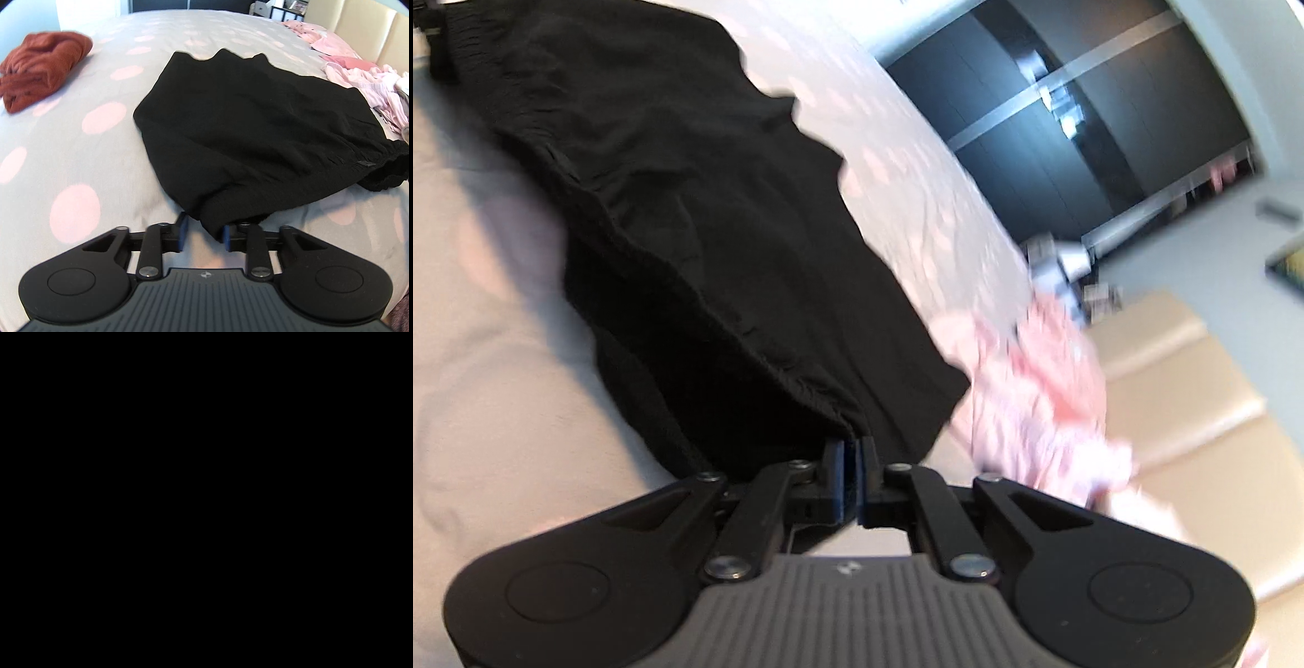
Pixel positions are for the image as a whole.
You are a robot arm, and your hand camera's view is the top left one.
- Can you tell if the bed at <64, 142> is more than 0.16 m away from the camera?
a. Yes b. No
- a.
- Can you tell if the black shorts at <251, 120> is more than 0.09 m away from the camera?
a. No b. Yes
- b.
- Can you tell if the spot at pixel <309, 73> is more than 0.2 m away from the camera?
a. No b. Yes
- b.
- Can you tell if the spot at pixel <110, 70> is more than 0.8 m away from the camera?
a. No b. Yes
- a.
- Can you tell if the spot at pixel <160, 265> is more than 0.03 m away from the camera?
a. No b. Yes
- b.
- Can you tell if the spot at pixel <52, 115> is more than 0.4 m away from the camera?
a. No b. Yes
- a.
